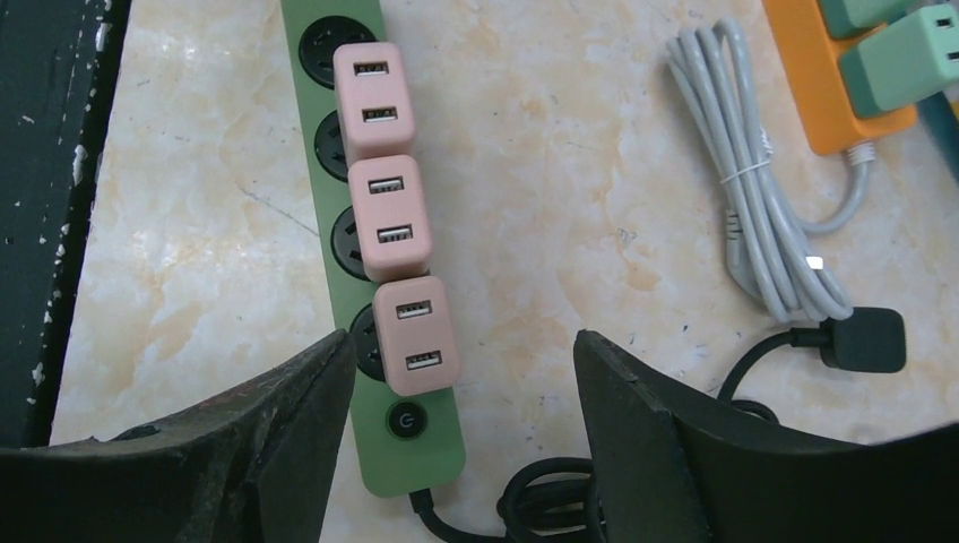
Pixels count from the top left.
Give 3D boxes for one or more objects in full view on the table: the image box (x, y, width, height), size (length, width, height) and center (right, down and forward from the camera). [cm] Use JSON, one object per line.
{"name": "coiled white cable", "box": [667, 18, 208, 306], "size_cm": [16.5, 12.7, 5.0], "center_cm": [18.6, -6.4, 27.8]}

